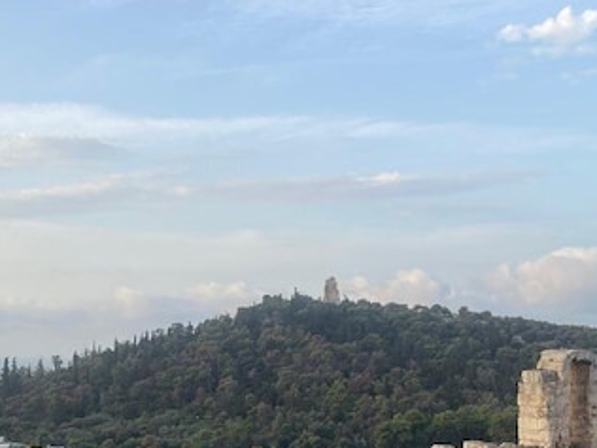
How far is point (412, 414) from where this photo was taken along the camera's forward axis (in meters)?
55.6

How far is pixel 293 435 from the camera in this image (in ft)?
191

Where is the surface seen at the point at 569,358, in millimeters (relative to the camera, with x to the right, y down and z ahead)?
(6224, 3080, 23767)

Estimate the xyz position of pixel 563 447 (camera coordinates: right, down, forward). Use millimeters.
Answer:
(6005, 5032, 23198)

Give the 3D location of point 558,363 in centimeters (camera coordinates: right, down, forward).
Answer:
(596, 321, 2376)

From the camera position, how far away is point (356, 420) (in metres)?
58.8

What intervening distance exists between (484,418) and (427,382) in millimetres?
12969

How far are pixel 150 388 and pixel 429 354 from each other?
802 inches

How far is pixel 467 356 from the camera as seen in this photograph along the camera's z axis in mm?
72084

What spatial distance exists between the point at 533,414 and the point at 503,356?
5031 centimetres

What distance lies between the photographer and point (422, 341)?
77.5m

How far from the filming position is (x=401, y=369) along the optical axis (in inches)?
2652

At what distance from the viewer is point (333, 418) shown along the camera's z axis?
59883 millimetres

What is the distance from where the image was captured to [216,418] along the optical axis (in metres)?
65.7

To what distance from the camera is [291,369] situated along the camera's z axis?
69547 mm

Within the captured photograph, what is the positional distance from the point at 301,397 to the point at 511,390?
1292 centimetres

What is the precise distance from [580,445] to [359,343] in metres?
53.1
